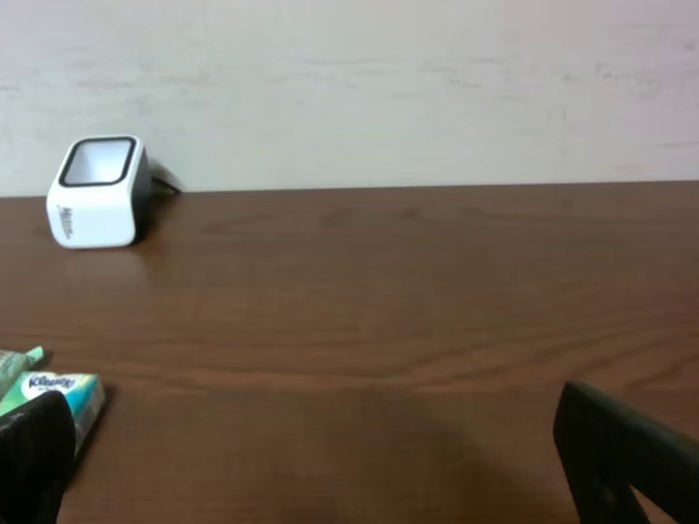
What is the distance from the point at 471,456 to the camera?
0.908 ft

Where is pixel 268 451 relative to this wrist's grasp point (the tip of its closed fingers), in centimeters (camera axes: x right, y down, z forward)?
(-3.9, 7.8, 18.1)

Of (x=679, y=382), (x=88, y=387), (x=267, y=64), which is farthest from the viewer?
(x=267, y=64)

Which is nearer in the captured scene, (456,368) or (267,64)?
(456,368)

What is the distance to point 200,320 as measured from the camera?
0.378m

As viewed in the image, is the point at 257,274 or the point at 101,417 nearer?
the point at 101,417

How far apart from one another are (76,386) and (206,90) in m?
0.374

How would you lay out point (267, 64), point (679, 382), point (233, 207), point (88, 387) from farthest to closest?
point (233, 207)
point (267, 64)
point (679, 382)
point (88, 387)

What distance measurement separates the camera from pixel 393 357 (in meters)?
0.345

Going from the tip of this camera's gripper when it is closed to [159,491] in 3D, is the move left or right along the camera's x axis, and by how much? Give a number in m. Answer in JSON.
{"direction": "left", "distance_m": 0.096}

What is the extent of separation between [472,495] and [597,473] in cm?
19.0

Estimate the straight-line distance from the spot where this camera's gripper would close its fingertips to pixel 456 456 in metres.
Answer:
0.209

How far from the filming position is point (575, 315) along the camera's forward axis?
1.277ft

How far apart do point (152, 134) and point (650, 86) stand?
22.61 inches

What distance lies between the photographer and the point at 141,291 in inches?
16.22

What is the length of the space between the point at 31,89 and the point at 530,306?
1.920 feet

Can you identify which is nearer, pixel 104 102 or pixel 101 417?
pixel 101 417

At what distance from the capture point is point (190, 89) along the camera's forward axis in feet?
1.733

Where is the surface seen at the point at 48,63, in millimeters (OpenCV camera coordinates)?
(-343, -227, 505)

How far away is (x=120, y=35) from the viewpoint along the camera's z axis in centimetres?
49.5

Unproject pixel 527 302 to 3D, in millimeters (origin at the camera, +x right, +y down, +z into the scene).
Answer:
(146, 33, 404)

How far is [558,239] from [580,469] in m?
0.437

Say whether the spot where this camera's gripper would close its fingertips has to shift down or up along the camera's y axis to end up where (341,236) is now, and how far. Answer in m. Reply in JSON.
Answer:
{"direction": "up", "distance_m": 0.061}

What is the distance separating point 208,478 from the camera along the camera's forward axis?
25.9cm

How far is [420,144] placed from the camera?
57.5 centimetres

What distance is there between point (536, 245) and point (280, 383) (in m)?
0.298

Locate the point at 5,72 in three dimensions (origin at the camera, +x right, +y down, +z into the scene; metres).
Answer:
(-0.398, -0.220, 0.507)
